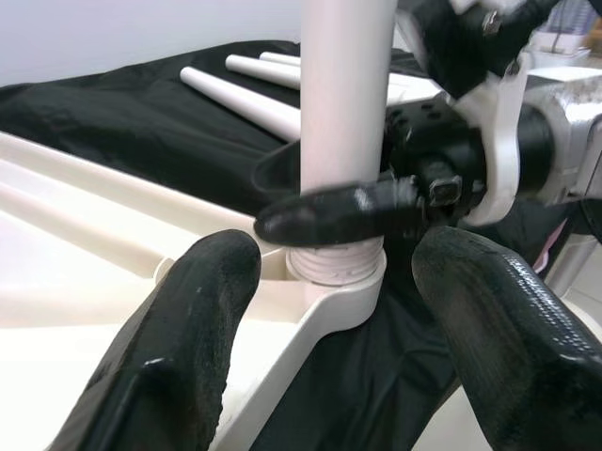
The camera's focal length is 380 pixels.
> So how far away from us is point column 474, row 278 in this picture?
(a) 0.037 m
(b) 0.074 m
b
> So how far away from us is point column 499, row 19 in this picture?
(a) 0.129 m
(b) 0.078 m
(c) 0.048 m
a
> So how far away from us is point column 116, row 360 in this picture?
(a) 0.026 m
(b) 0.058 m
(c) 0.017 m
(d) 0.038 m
b
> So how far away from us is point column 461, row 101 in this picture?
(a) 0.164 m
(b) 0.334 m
a
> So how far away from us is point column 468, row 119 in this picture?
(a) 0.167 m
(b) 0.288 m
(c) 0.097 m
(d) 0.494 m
a
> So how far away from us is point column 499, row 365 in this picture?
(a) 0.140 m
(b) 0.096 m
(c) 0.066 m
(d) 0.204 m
c
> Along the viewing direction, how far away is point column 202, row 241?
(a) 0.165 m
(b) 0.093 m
b
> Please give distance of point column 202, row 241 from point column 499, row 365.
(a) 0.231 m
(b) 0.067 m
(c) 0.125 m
b
